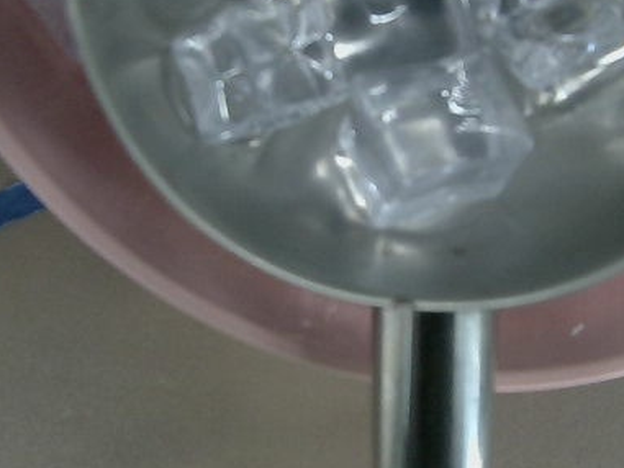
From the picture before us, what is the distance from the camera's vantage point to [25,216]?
225mm

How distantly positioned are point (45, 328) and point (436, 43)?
0.158m

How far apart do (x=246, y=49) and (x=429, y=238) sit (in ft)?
0.142

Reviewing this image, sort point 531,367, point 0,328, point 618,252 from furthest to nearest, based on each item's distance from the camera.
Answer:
point 0,328
point 531,367
point 618,252

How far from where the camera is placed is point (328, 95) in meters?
0.125

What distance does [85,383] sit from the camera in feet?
0.770

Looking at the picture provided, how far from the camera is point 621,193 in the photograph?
115 millimetres

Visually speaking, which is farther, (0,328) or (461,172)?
(0,328)

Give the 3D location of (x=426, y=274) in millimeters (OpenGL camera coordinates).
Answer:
(17, -6, -113)

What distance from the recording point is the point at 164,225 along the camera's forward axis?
141mm

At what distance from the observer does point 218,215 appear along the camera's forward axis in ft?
0.383

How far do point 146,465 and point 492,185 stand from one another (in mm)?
163

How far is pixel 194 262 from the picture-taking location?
13.7 cm

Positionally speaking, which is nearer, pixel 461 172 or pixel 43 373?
pixel 461 172

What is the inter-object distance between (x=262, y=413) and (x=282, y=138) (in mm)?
132

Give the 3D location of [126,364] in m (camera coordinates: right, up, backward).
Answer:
(-0.056, -0.039, -0.233)

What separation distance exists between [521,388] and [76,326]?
5.80 inches

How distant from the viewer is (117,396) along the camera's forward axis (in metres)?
0.235

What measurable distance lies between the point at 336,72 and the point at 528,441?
15.8cm

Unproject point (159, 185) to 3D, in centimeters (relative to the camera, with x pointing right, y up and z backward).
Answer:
(-2.3, 0.7, -11.4)

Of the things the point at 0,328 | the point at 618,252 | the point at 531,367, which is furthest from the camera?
the point at 0,328

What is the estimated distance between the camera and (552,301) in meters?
0.144

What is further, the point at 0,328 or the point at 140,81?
the point at 0,328
